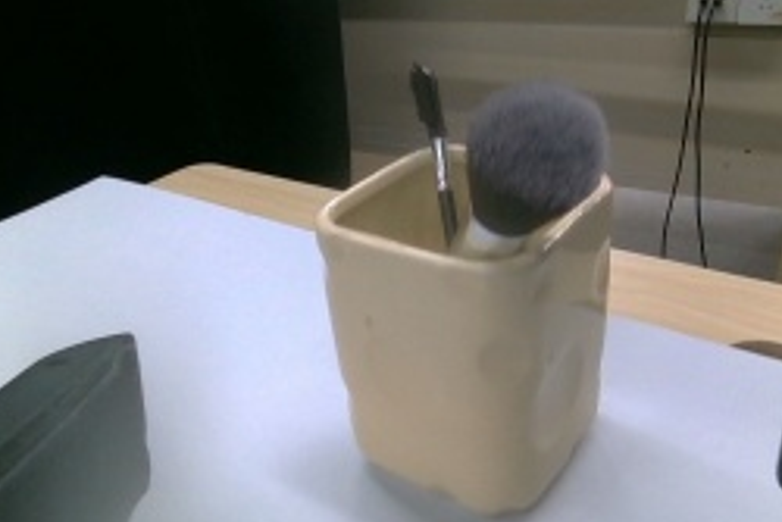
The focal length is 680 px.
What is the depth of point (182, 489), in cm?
27.7
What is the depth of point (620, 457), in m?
0.266
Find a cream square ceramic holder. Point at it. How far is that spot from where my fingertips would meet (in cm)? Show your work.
Where the fingertips would meet: at (452, 353), depth ≈ 11.2 cm
Cream square ceramic holder: at (473, 351), depth ≈ 20.0 cm
Forward = object depth - fingertip depth = 20.0 - 11.2 = 8.8 cm
Right of the fingertips ≈ 1.3 cm
Down from the fingertips ≈ 0.5 cm
Straight-line distance = √(forward² + right² + down²) = √(8.8² + 1.3² + 0.5²) = 8.9 cm
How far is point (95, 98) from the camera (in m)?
1.145
